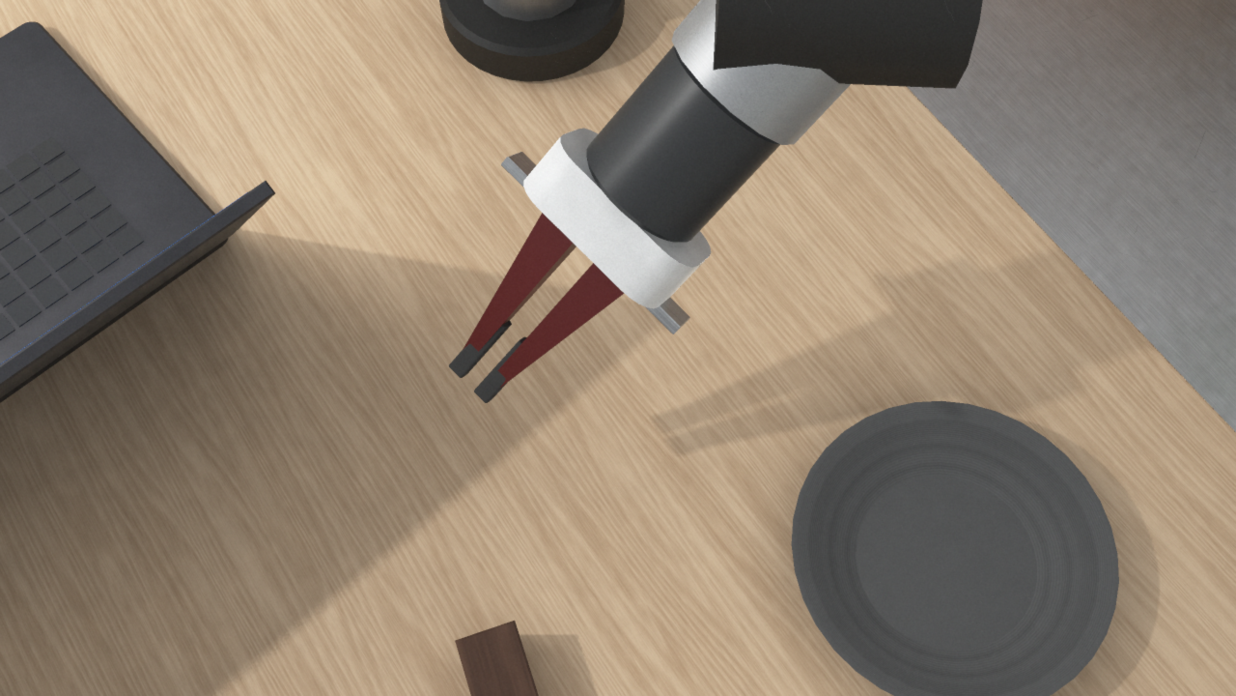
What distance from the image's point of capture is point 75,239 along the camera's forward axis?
2.775ft

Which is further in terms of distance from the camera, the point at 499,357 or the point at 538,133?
the point at 538,133

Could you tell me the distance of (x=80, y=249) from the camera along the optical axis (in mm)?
842

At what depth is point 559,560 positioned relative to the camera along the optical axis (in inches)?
30.03

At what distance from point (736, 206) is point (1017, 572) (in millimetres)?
294

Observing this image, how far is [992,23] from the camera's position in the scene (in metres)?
1.99

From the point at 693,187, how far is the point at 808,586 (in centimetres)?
25.4

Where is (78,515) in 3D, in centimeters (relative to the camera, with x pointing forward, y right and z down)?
(77.6, -31.9, 9.9)

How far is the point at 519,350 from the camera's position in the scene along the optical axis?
2.238 feet

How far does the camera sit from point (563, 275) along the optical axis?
84.8cm

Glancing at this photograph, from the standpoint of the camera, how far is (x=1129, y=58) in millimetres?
1955

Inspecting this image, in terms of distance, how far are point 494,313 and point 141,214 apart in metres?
0.31

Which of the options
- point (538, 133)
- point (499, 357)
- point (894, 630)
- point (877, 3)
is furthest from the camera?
point (538, 133)

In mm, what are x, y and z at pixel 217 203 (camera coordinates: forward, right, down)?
(873, -267, -96)

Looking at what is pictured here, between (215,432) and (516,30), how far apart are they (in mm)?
334

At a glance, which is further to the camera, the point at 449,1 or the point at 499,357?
the point at 449,1

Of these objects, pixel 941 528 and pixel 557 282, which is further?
pixel 557 282

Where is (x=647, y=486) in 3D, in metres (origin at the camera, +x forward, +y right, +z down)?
(0.783, 0.018, 0.083)

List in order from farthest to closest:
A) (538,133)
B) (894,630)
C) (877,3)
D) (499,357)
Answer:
(538,133), (499,357), (894,630), (877,3)

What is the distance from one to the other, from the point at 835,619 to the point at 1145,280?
1238 mm

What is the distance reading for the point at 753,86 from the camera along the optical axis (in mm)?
573

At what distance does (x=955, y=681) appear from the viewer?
0.72 m
